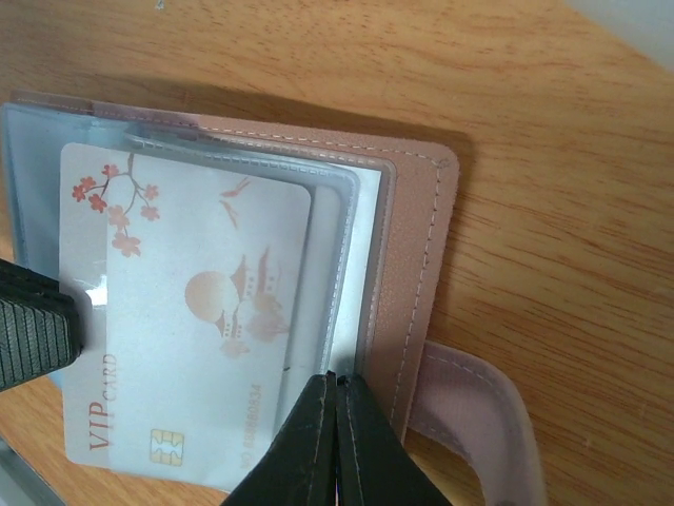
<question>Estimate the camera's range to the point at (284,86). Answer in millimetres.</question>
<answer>The depth is 98 mm.</answer>
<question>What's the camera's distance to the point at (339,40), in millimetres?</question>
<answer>Approximately 90 mm.</answer>
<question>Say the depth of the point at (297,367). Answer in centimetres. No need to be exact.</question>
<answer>Estimated at 10 cm.</answer>
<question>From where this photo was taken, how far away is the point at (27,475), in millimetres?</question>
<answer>Somewhere near 212 mm.</answer>
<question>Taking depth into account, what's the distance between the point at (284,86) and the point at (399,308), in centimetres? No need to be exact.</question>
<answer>About 6 cm apart.</answer>
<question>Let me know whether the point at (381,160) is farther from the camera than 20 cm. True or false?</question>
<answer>false</answer>
